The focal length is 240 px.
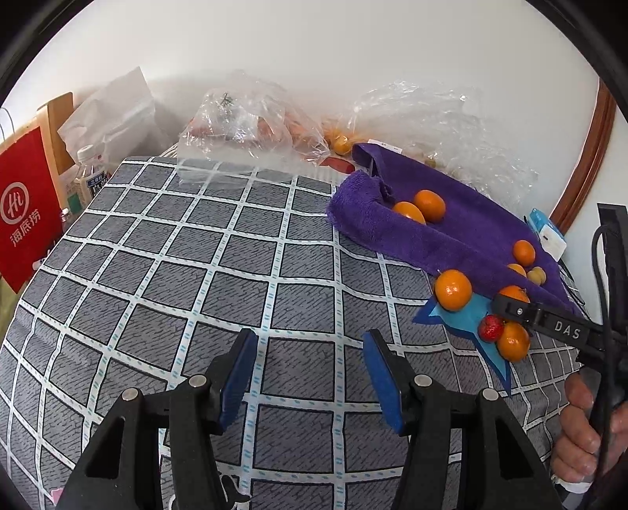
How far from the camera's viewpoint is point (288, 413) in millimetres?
102

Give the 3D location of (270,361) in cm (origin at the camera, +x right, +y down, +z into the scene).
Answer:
(-2.1, 4.7, 12.0)

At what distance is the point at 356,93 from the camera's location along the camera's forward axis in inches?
13.91

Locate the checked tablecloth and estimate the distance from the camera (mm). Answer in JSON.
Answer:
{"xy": [165, 251], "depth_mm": 152}

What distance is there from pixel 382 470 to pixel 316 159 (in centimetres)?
26.4

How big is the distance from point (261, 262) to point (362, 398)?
0.109 meters

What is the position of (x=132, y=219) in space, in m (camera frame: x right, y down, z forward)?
(-0.153, -0.046, 0.163)

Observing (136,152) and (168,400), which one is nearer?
(168,400)

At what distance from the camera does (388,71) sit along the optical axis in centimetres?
31.3

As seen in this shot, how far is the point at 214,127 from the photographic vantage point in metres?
0.235

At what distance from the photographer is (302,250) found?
179 mm

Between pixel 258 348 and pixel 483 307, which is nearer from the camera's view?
pixel 258 348

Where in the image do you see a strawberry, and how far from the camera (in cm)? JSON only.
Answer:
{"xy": [490, 327], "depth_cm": 15.1}

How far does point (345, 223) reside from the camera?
0.194 metres

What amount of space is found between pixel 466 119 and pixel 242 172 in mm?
444

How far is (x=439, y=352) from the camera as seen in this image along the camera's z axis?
140 mm

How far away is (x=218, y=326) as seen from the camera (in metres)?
0.127

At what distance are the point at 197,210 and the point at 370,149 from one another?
23.7 centimetres

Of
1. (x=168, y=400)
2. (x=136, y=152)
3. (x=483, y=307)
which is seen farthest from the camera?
(x=136, y=152)
